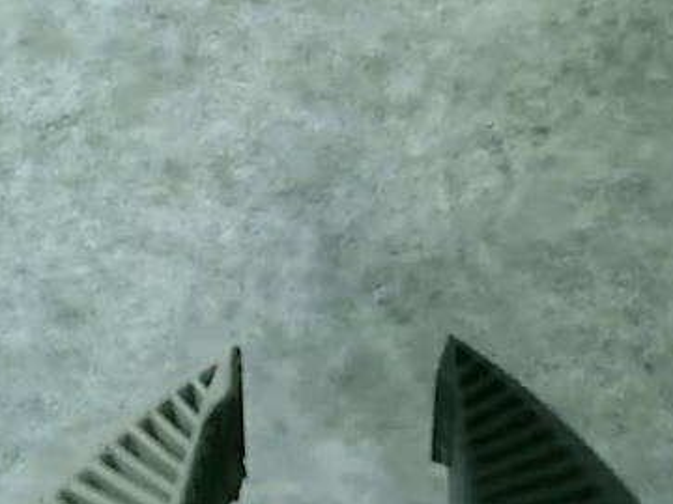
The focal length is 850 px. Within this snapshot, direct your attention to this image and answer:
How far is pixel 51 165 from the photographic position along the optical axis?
5.80 inches

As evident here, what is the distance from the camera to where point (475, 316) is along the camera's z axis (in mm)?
142

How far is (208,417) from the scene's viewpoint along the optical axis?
10.6 centimetres

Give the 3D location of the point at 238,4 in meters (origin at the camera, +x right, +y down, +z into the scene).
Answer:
(-0.017, -0.043, 0.148)

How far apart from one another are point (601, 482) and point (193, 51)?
9.6 centimetres

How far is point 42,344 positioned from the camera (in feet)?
0.477

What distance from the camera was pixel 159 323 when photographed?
144mm

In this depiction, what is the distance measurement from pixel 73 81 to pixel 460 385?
0.086 meters

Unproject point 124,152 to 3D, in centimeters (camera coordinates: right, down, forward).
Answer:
(-3.7, -1.7, 14.7)

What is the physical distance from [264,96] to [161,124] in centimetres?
1.9

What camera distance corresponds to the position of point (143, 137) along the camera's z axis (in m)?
0.147

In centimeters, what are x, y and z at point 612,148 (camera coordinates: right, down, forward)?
(4.6, -1.7, 14.3)

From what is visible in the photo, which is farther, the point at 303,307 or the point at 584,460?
the point at 303,307

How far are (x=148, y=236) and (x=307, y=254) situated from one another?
0.091ft

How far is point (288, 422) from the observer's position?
0.464 ft

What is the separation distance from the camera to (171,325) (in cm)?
14.4

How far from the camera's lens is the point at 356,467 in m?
0.141

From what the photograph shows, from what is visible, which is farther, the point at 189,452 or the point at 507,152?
the point at 507,152

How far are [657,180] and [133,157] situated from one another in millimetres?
89

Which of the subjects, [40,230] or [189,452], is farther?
[40,230]

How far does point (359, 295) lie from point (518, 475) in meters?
0.050
